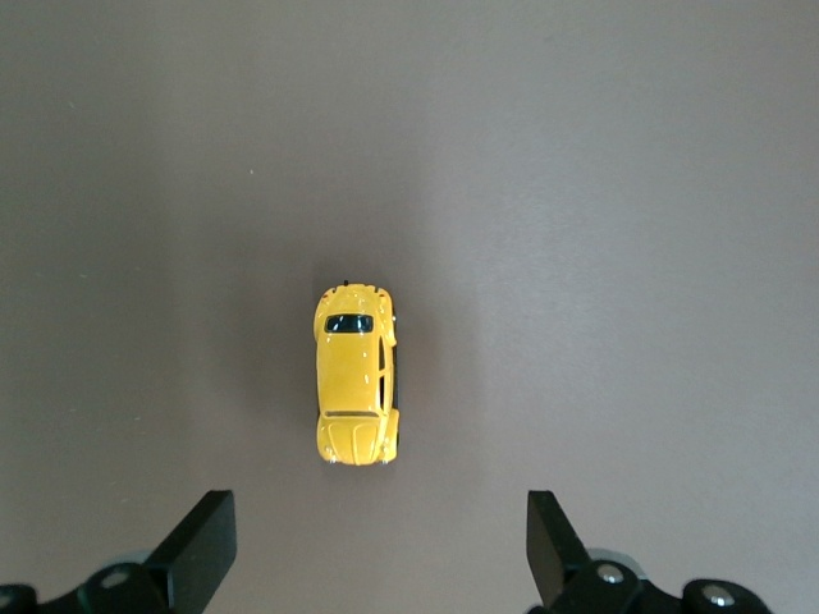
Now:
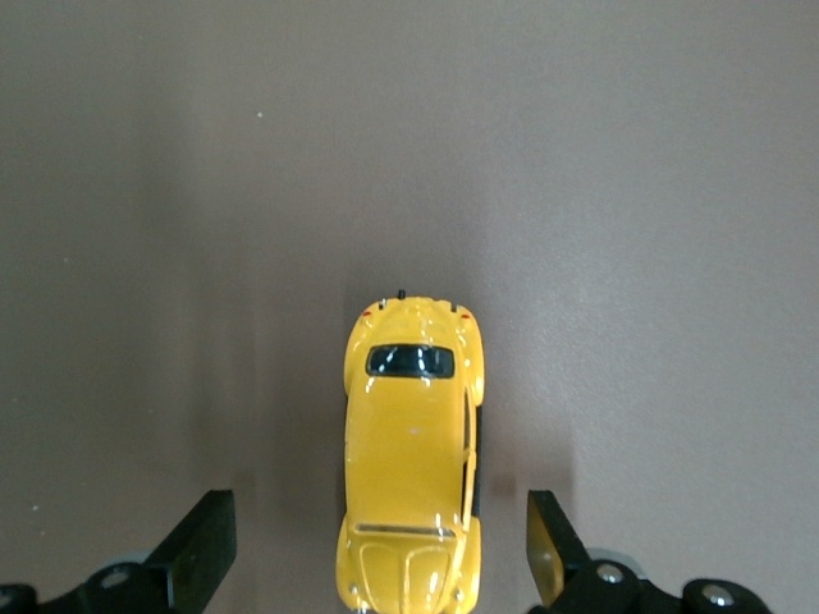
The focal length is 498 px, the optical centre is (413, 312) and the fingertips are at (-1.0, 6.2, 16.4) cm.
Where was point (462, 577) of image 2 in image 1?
[386, 440]
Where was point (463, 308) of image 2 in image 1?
[383, 290]
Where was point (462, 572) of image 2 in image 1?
[386, 437]
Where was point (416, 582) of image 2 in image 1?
[360, 443]
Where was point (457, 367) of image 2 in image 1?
[375, 326]
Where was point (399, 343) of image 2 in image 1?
[344, 313]
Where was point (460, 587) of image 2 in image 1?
[384, 445]
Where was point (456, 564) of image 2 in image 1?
[381, 433]
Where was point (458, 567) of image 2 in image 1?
[383, 434]
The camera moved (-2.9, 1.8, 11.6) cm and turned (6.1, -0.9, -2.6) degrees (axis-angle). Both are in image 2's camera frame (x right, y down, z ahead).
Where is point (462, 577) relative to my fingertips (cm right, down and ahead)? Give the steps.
Same point in image 1: (386, 440)
Lens distortion: small
Without the rotation = (386, 440) rotated by (-6.1, 0.9, 2.6) degrees = (386, 497)
Parallax in y = 497 − 577 = -80 px
Pixels from centre = 497 − 312 = 185 px
Depth = (focal length × move down − pixels from centre × move ahead) / parallax = (498 × 1.8 − 185 × 11.6) / (-80) = (896.4 − 2146) / (-80) = -1249.6 / (-80) = 15.6 cm
Right of the camera = (x − centre x) × depth / focal length = (462 − 413) × 15.6 / 498 = 1.5 cm
Down from the camera = (y − centre y) × depth / focal length = (577 − 312) × 15.6 / 498 = 8.3 cm
From the fingertips = (right, down, depth) − fingertips = (1.5, 8.3, 15.6) − (-1.0, 6.2, 16.4) = (2.5, 2.1, -0.8) cm
Would the fingertips close on that exact spot? no
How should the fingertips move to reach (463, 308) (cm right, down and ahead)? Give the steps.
Same point in image 1: (383, 290)
Lens distortion: small
Without the rotation = (383, 290) rotated by (-6.1, 0.9, 2.6) degrees = (391, 342)
Parallax in x = 391 − 463 = -72 px
Pixels from centre = 391 − 413 = -22 px
Depth = (focal length × move right − pixels from centre × move ahead) / parallax = (498 × (-2.9) − (-22) × 11.6) / (-72) = (-1444.2 − (-255.2)) / (-72) = -1189 / (-72) = 16.5 cm
Right of the camera = (x − centre x) × depth / focal length = (463 − 413) × 16.5 / 498 = 1.7 cm
Down from the camera = (y − centre y) × depth / focal length = (308 − 312) × 16.5 / 498 = -0.1 cm
From the fingertips = (right, down, depth) − fingertips = (1.7, -0.1, 16.5) − (-1.0, 6.2, 16.4) = (2.7, -6.3, 0.1) cm
Would the fingertips close on that exact spot? no
